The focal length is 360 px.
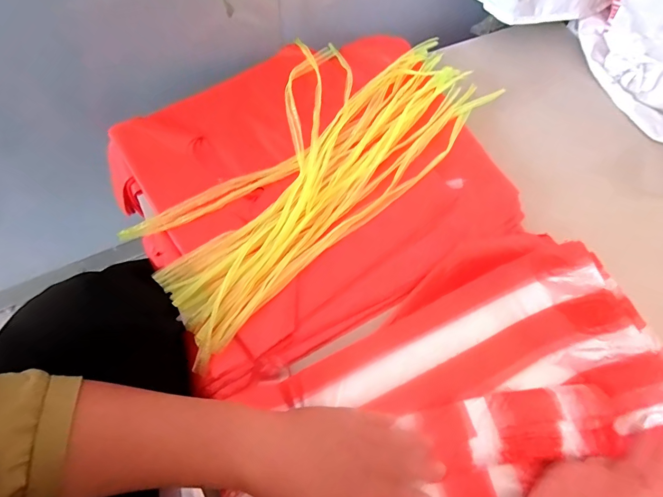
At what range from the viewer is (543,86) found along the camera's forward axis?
66.5cm

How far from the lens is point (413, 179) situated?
494 mm

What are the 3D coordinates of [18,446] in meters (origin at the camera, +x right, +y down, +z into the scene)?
(-0.224, 0.141, 0.257)

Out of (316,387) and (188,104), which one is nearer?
(316,387)

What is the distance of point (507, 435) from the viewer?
1.115ft

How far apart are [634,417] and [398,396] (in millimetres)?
242

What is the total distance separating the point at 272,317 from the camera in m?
0.42

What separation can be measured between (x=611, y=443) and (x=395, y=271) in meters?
0.26

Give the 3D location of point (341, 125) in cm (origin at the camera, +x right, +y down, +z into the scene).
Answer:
(1.5, -17.5, 51.2)

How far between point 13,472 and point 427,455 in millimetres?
333

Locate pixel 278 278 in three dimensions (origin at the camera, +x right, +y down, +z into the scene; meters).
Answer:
(-0.062, 0.036, 0.425)

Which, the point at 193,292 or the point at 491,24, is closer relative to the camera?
the point at 193,292

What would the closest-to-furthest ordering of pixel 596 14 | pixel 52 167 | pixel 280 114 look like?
pixel 280 114 → pixel 596 14 → pixel 52 167

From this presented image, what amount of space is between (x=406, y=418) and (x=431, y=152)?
34.2cm

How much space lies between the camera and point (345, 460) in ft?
1.05

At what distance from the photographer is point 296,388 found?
38.1 cm

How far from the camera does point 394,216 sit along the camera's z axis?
480 mm

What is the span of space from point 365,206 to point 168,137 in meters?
0.28

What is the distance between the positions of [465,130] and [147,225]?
44.6 centimetres

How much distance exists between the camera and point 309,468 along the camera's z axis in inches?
12.10

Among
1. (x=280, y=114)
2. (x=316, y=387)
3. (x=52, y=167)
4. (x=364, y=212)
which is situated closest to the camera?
(x=316, y=387)

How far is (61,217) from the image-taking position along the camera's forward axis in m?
0.94
